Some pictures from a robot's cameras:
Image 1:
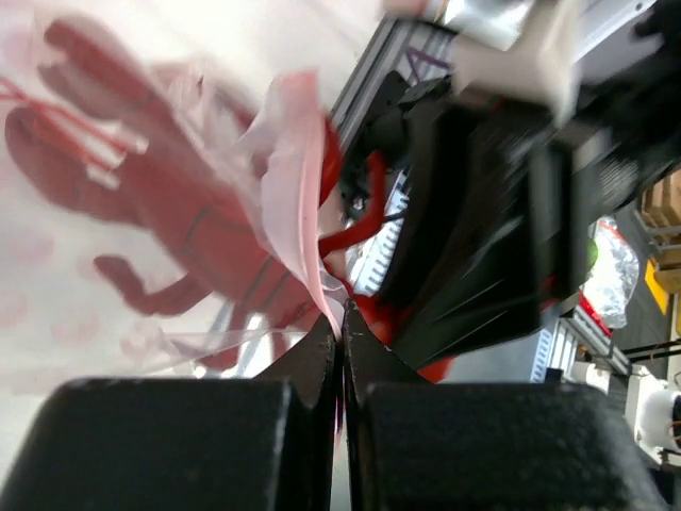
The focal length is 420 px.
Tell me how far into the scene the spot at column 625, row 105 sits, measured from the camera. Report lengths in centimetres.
From the look of it, the spot at column 625, row 105 is 17.8 centimeters from the camera.

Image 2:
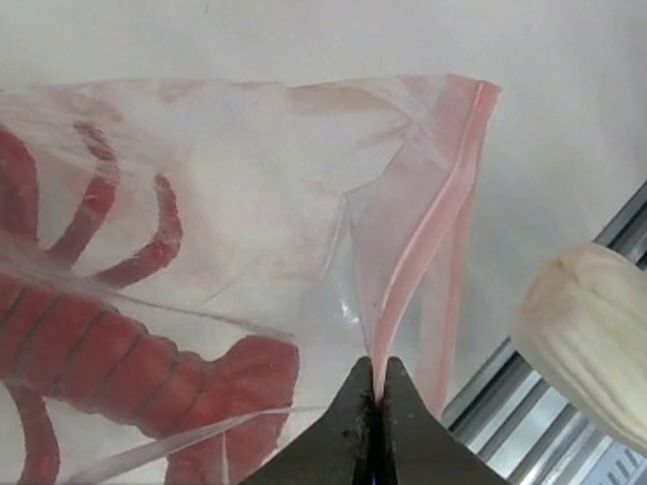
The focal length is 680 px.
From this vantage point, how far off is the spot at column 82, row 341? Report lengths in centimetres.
Along the camera's viewing axis, the spot at column 82, row 341 is 33.2 centimeters out.

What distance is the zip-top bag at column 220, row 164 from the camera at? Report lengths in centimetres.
The range from the camera to the zip-top bag at column 220, row 164 is 36.9 centimeters.

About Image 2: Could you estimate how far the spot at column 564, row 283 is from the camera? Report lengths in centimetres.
The spot at column 564, row 283 sits 25.3 centimeters from the camera.

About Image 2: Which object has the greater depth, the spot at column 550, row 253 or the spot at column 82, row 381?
Out of the spot at column 550, row 253 and the spot at column 82, row 381, the one further from the camera is the spot at column 550, row 253.

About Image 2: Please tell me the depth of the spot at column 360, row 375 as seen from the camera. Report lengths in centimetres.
The distance between the lens and the spot at column 360, row 375 is 13.2 centimeters.

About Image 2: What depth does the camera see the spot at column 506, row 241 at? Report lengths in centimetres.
Along the camera's viewing axis, the spot at column 506, row 241 is 43.1 centimeters out.

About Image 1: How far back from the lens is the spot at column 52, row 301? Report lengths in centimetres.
The image puts the spot at column 52, row 301 at a depth of 28.2 centimeters.

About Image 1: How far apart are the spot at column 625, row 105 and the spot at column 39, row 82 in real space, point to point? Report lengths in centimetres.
A straight line from the spot at column 625, row 105 to the spot at column 39, row 82 would be 36.1 centimeters long.

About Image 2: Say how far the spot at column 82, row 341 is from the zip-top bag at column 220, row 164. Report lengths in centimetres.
The segment joining the spot at column 82, row 341 and the zip-top bag at column 220, row 164 has a length of 11.3 centimeters.

